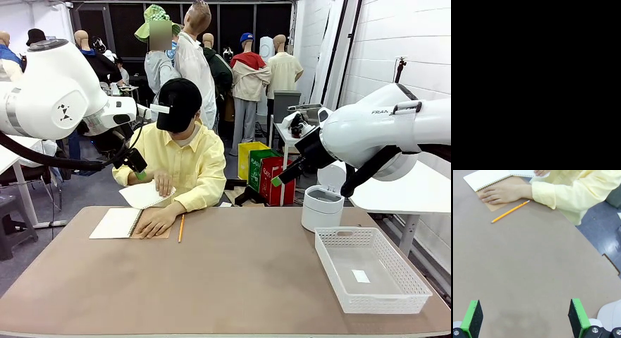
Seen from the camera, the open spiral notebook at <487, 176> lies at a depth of 25 inches.
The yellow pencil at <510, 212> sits 22 inches from the camera.
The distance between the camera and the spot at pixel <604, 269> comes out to 21 inches.
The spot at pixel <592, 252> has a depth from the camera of 21 inches.
